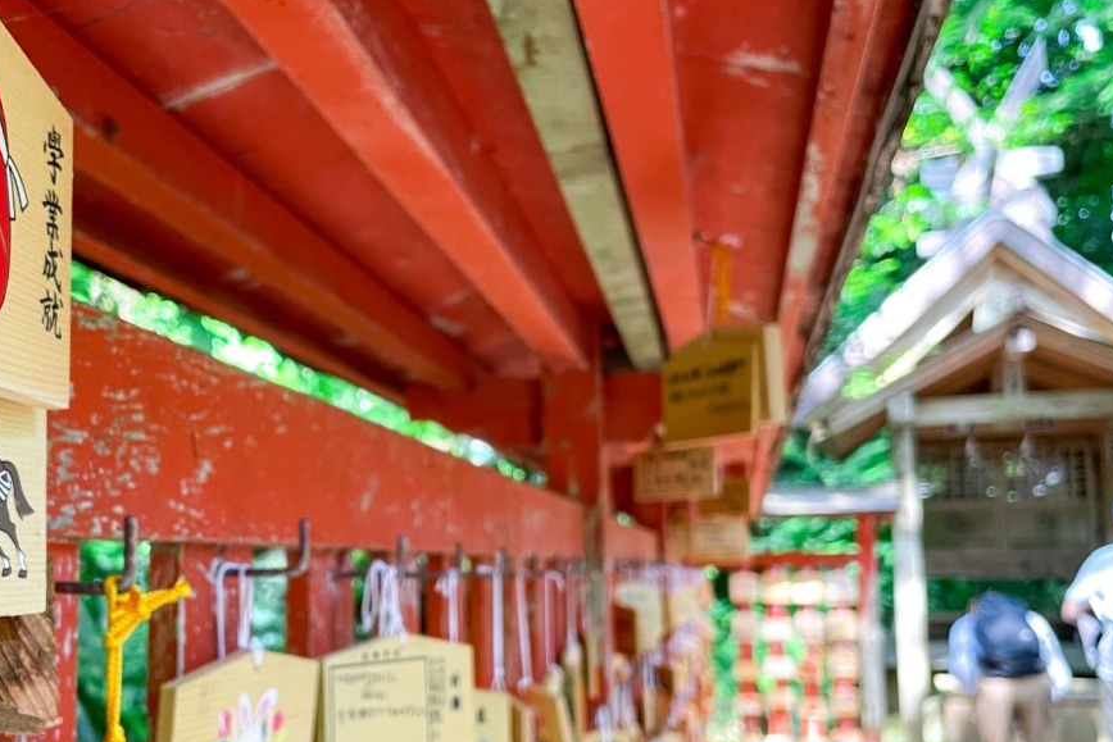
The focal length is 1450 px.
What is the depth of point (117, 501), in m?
0.619
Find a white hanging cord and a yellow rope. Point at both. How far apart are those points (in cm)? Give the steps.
White hanging cord: at (499, 624), depth ~ 122.0 cm
Yellow rope: at (116, 637), depth ~ 56.4 cm
Difference across the image ~ 20.4 cm
Depth difference = 122.0 - 56.4 = 65.6 cm
Total distance = sqrt(difference across the image**2 + depth difference**2) = sqrt(20.4**2 + 65.6**2) = 68.7 cm
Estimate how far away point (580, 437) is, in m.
1.762
